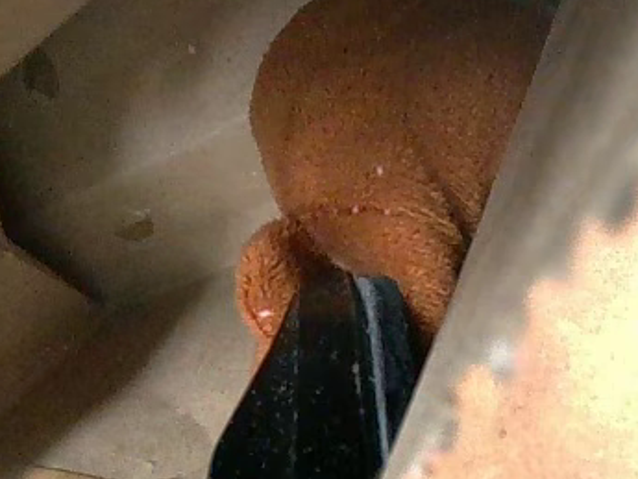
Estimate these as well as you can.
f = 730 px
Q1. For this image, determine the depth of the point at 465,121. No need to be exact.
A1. approximately 9 cm

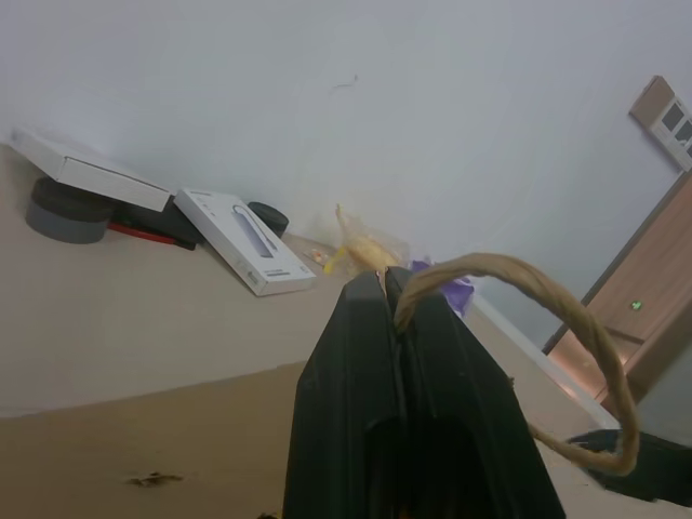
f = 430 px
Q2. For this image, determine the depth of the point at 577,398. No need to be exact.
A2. approximately 71 cm

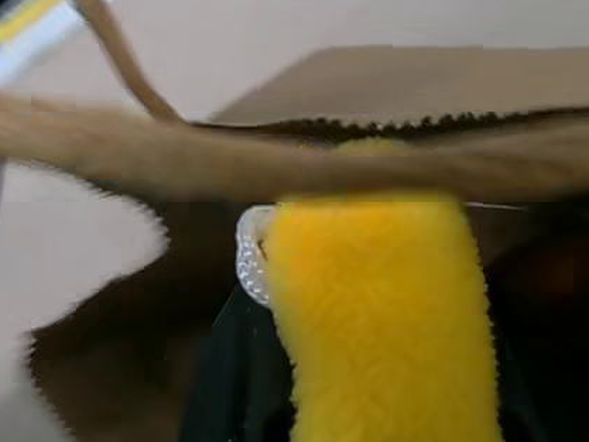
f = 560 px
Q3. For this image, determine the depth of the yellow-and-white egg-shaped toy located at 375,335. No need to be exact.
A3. approximately 6 cm

